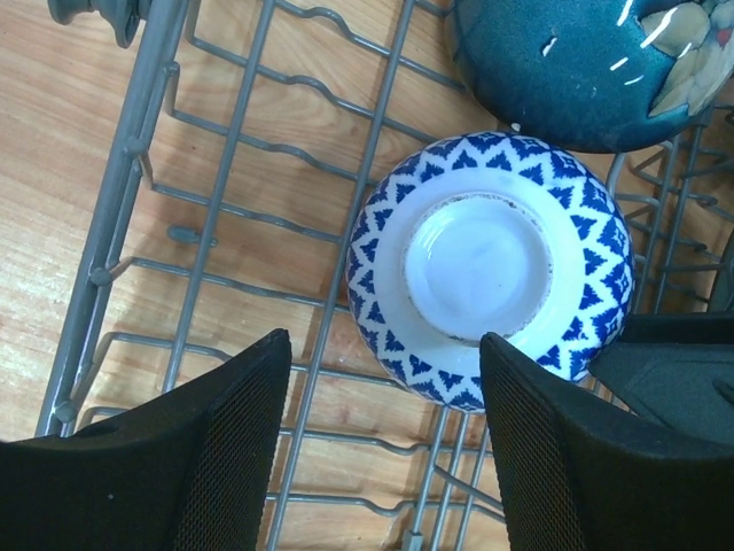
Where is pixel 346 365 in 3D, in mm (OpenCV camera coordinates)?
(-9, 42, 230)

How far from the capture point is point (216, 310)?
0.207 metres

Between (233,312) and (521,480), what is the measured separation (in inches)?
5.63

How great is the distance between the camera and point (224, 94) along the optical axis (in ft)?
0.660

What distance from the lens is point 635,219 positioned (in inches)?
11.33

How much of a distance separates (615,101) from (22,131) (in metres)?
0.213

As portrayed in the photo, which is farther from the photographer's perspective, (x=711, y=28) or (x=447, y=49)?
(x=447, y=49)

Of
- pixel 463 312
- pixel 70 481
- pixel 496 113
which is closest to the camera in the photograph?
pixel 70 481

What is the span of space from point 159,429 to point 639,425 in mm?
76

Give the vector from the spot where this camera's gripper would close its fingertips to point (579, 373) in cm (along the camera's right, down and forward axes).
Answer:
(6.7, 1.3, 1.4)

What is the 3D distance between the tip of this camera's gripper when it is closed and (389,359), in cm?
3.0

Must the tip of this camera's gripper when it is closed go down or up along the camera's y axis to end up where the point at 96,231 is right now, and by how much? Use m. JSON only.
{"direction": "up", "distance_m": 0.029}

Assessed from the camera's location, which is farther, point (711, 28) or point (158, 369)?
point (158, 369)

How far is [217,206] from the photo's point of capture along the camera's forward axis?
0.658ft

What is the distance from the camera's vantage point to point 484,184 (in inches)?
6.35

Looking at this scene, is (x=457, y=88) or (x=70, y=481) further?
(x=457, y=88)

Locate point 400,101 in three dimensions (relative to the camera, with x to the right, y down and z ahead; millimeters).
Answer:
(16, -80, 228)

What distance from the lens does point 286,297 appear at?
21.2 centimetres

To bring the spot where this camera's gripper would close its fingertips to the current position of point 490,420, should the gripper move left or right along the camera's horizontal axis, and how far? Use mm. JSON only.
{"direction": "right", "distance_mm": 28}

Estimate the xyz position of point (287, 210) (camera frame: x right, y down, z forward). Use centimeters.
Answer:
(-3.4, -2.8, 21.5)

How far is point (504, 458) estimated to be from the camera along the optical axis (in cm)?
11.6

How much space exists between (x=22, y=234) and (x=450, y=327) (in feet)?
0.510

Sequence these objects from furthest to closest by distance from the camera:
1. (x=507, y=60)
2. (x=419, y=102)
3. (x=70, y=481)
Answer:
(x=419, y=102) → (x=507, y=60) → (x=70, y=481)

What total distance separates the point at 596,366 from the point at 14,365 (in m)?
0.206

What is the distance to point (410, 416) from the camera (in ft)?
0.798

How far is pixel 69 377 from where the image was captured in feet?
0.347

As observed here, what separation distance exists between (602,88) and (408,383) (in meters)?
0.127
